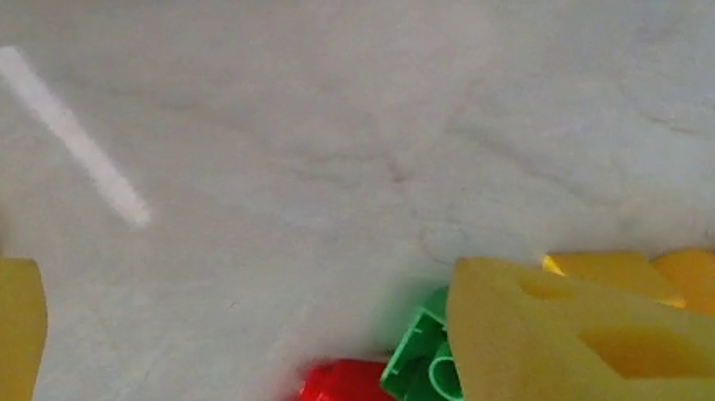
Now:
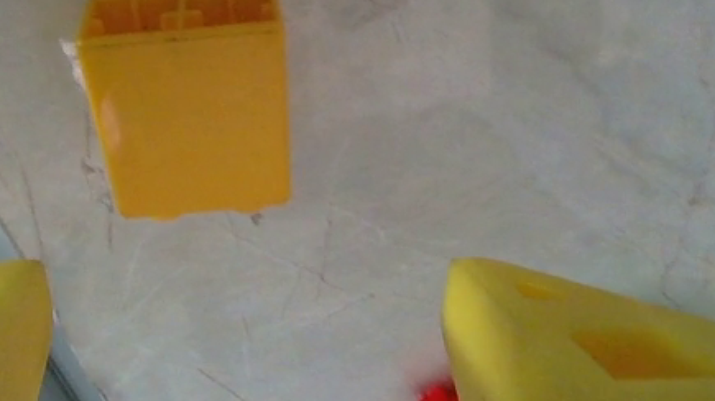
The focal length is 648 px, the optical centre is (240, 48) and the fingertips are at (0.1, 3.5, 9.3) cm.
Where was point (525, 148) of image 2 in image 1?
[213, 188]
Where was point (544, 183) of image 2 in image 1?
[251, 208]
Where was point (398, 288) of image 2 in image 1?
[188, 333]
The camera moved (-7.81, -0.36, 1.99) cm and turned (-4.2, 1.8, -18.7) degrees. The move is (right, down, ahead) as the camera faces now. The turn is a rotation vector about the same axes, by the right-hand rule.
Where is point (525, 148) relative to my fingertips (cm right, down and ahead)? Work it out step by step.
In image 1: (213, 188)
Lens distortion: small
Without the rotation = (213, 188) rotated by (4.2, -1.8, 18.7) degrees = (158, 121)
Parallax in x = 158 - 525 = -367 px
Pixels from centre = 158 - 240 = -82 px
Depth = (focal length · move right - pixels from centre · move ahead) / parallax = (648 · (-7.81) - (-82) · 1.99) / (-367) = (-5060.88 - (-163.18)) / (-367) = -4897.7 / (-367) = 13.3 cm
Right of the camera = (x - centre x) · depth / focal length = (525 - 240) · 13.3 / 648 = 5.8 cm
Down from the camera = (y - centre y) · depth / focal length = (148 - 48) · 13.3 / 648 = 2.1 cm
Offset = (right, down, depth) - fingertips = (5.8, 2.1, 13.3) - (0.1, 3.5, 9.3) = (5.7, -1.4, 4.0) cm
Would closing now pinch that exact spot? no
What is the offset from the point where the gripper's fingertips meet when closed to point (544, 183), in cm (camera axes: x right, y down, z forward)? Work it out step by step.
In image 1: (251, 208)
Lens distortion: small
Without the rotation = (251, 208) rotated by (4.2, -1.8, 18.7) degrees = (187, 151)
Parallax in x = 187 - 544 = -357 px
Pixels from centre = 187 - 240 = -53 px
Depth = (focal length · move right - pixels from centre · move ahead) / parallax = (648 · (-7.81) - (-53) · 1.99) / (-357) = (-5060.88 - (-105.47)) / (-357) = -4955.41 / (-357) = 13.9 cm
Right of the camera = (x - centre x) · depth / focal length = (544 - 240) · 13.9 / 648 = 6.5 cm
Down from the camera = (y - centre y) · depth / focal length = (183 - 48) · 13.9 / 648 = 2.9 cm
Offset = (right, down, depth) - fingertips = (6.5, 2.9, 13.9) - (0.1, 3.5, 9.3) = (6.4, -0.6, 4.6) cm
Would closing now pinch that exact spot? no
